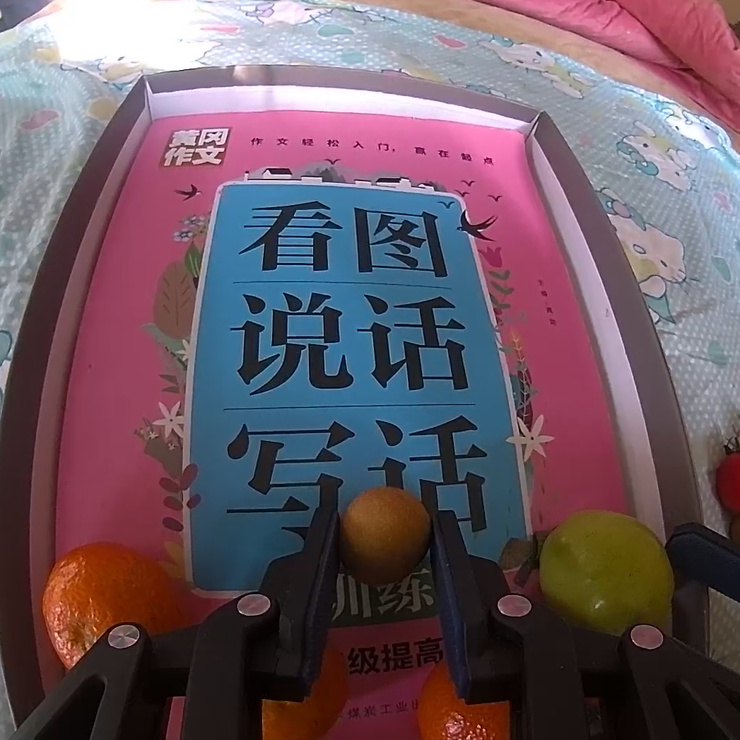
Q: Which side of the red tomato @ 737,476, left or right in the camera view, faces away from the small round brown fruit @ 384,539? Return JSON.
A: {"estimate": "right"}
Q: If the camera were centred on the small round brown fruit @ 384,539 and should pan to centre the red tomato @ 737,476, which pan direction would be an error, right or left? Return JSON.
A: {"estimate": "left"}
